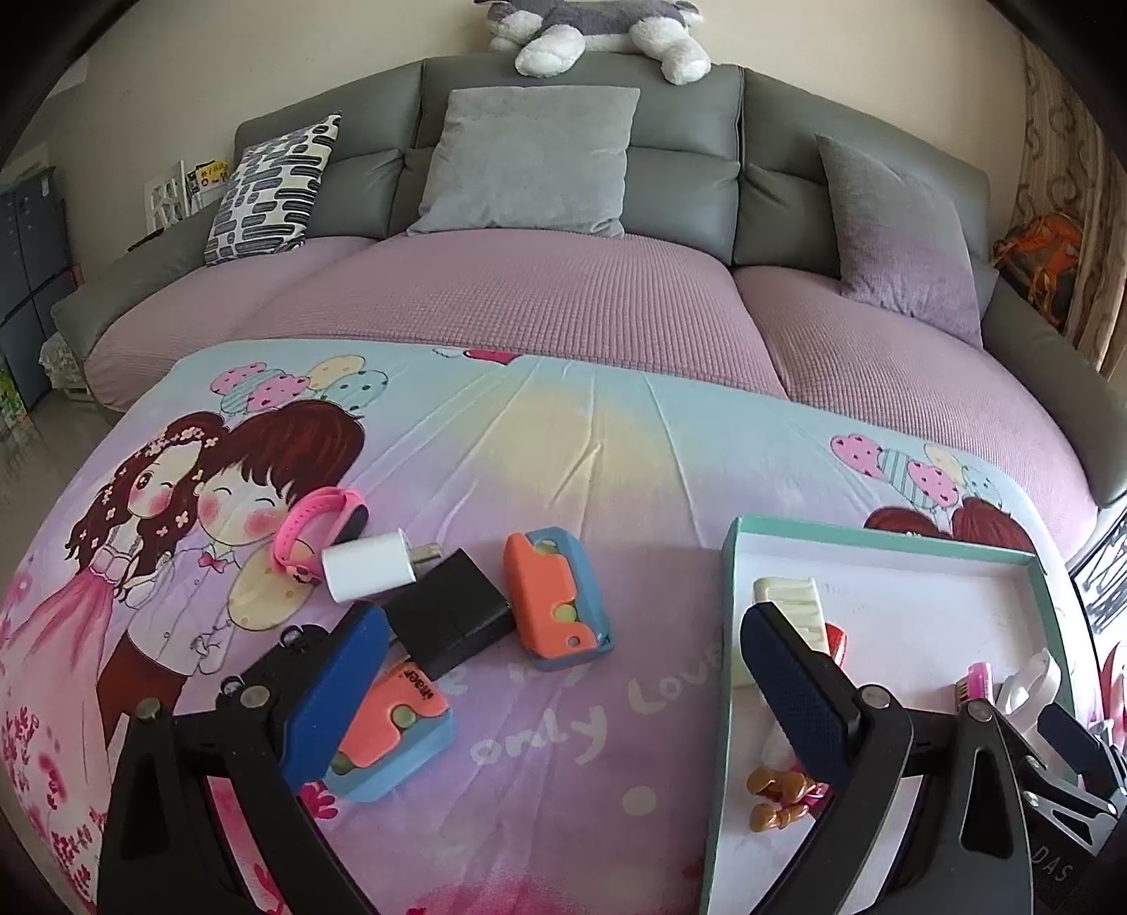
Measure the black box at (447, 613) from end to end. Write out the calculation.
Physical size ≈ 4.4 cm
Edge pixels: (421, 575), (476, 655)
Size in the image = sqrt((476 - 421)^2 + (655 - 575)^2) = 97 px
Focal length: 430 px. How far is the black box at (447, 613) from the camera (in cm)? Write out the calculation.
Depth = focal length * physical size / size in the image = 430 * 4.4 / 97 = 19.5 cm
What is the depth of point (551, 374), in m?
0.35
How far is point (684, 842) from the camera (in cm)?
13.0
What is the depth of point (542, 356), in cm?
38.3
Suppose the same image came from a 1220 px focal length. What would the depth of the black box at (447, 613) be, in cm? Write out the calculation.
Depth = focal length * physical size / size in the image = 1220 * 4.4 / 97 = 55.3 cm
